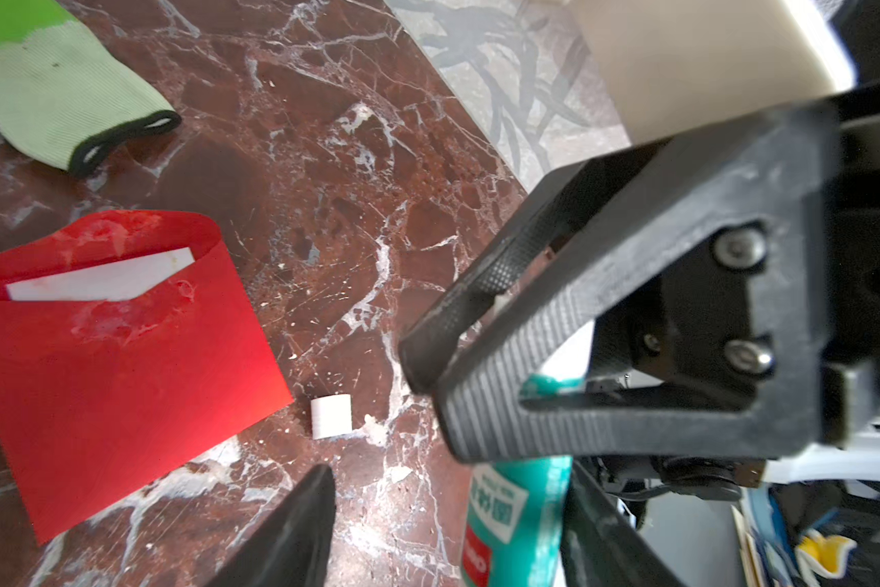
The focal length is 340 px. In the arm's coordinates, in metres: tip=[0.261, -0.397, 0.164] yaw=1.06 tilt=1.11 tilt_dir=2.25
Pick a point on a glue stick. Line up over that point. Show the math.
Glue stick: pixel (514, 516)
Where the gripper would land: (445, 480)
Error right in the picture: about 0.002 m
Error up in the picture: about -0.008 m
Picture right, in the arm's axes = (cos(yaw), sin(yaw)) = (cos(1.06), sin(1.06)) = (0.489, 0.872)
Picture up, in the arm's axes = (-sin(yaw), cos(yaw)) = (-0.872, 0.489)
Move = error right * picture right + error up * picture up = 0.002 * (0.489, 0.872) + (-0.008) * (-0.872, 0.489) = (0.008, -0.002) m
Goal = tip + move = (0.261, -0.397) + (0.008, -0.002) = (0.269, -0.399) m
Distance to move = sqrt(0.008^2 + (-0.002)^2) = 0.008 m
Lined up already (within 0.02 m)? 0.008 < 0.02, so yes
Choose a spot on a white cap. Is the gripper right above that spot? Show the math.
White cap: pixel (330, 415)
Where the gripper would land: (445, 480)
Error right in the picture: about 0.009 m (measured parallel to the ground, though from here the point appears left of the landing spot)
Error up in the picture: about 0.036 m
Picture right, in the arm's axes = (cos(yaw), sin(yaw)) = (cos(1.06), sin(1.06)) = (0.489, 0.872)
Picture up, in the arm's axes = (-sin(yaw), cos(yaw)) = (-0.872, 0.489)
Move = error right * picture right + error up * picture up = 0.009 * (0.489, 0.872) + 0.036 * (-0.872, 0.489) = (-0.027, 0.025) m
Goal = tip + move = (0.261, -0.397) + (-0.027, 0.025) = (0.234, -0.372) m
Distance to move = sqrt((-0.027)^2 + 0.025^2) = 0.037 m
Lined up (within 0.02 m)? 0.037 >= 0.02, so no
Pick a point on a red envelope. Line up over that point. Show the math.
Red envelope: pixel (115, 362)
Where the gripper would land: (445, 480)
Error right in the picture: about -0.100 m
Error up in the picture: about 0.051 m
Picture right, in the arm's axes = (cos(yaw), sin(yaw)) = (cos(1.06), sin(1.06)) = (0.489, 0.872)
Picture up, in the arm's axes = (-sin(yaw), cos(yaw)) = (-0.872, 0.489)
Move = error right * picture right + error up * picture up = -0.100 * (0.489, 0.872) + 0.051 * (-0.872, 0.489) = (-0.093, -0.062) m
Goal = tip + move = (0.261, -0.397) + (-0.093, -0.062) = (0.168, -0.459) m
Distance to move = sqrt((-0.093)^2 + (-0.062)^2) = 0.112 m
Lined up already (within 0.02 m)? 0.112 >= 0.02, so no
